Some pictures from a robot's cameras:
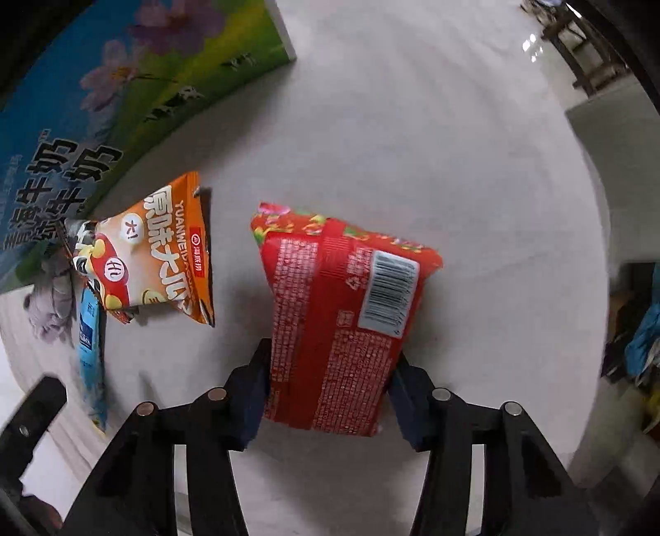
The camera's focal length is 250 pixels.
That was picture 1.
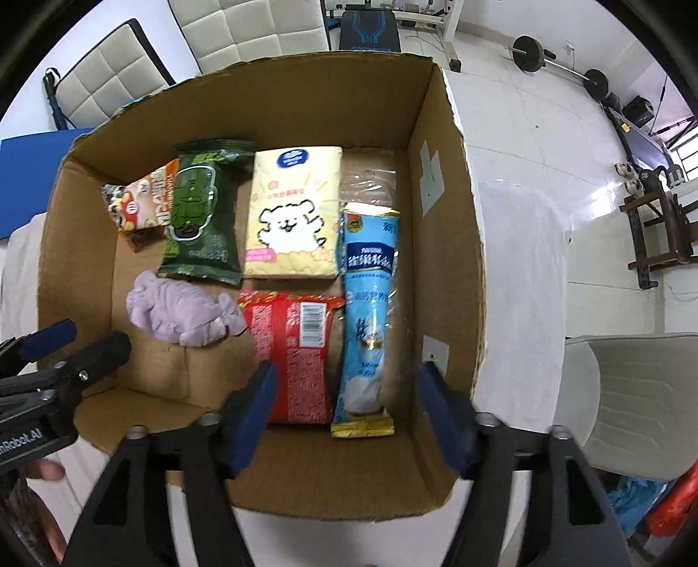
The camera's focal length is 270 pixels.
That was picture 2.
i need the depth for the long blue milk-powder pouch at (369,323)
18.1 centimetres.

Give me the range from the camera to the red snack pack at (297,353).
18.7 centimetres.

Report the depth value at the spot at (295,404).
18.5 centimetres.

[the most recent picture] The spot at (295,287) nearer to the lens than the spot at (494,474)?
No.

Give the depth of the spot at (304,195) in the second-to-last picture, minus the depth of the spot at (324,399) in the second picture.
-7.7 centimetres.

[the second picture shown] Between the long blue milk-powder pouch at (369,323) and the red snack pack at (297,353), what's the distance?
5.6 centimetres.

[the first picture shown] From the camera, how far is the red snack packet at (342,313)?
8.5 centimetres.

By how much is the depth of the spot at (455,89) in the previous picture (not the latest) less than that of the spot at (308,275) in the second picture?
8.5 centimetres.

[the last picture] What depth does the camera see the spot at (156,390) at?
21.7 centimetres.

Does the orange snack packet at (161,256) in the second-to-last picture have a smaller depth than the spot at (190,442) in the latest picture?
No.

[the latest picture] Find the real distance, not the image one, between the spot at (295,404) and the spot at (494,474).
15.9 centimetres.

